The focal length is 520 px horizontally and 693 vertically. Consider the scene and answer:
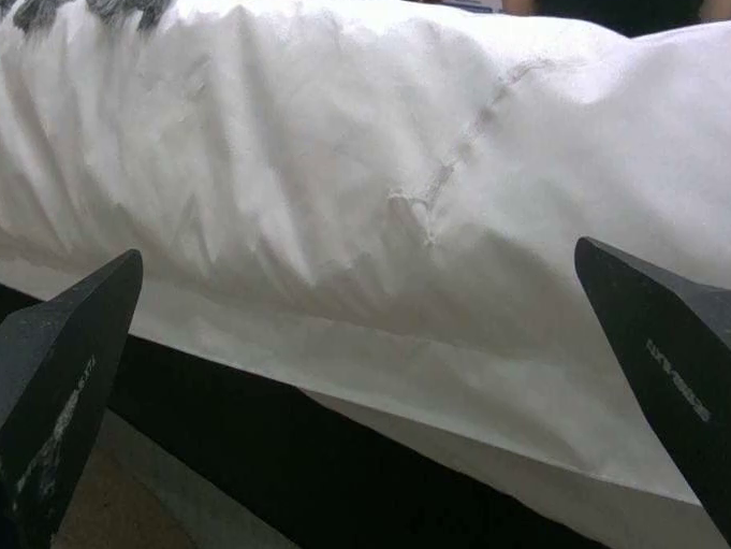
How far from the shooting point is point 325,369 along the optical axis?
1.098 ft

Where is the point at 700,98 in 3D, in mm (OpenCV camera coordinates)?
(147, -59, 240)

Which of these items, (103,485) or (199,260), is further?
(103,485)

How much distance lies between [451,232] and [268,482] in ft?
0.935

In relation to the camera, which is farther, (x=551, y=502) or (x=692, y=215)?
(x=551, y=502)

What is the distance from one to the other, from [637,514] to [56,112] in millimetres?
490

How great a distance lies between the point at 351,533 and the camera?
1.421ft

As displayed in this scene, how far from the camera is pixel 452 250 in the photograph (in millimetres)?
269

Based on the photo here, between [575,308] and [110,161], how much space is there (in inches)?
13.75

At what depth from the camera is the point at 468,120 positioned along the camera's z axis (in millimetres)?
276

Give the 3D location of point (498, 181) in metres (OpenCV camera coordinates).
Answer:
(0.065, -0.035, 0.262)

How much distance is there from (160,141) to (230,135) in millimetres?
70

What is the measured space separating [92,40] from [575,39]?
0.378m

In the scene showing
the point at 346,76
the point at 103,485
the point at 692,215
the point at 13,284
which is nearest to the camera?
the point at 692,215

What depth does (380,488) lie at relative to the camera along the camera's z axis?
16.11 inches

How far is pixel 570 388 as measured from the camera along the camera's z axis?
261 mm

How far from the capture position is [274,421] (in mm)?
448

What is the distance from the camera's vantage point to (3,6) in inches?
19.41

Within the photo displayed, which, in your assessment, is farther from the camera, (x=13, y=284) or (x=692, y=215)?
(x=13, y=284)

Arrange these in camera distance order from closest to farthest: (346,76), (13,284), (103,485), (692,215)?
(692,215) → (346,76) → (13,284) → (103,485)

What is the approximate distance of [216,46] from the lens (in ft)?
1.181

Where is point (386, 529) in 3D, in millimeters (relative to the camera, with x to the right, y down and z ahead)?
(16, 149, 415)

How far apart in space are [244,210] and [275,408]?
15.9 cm
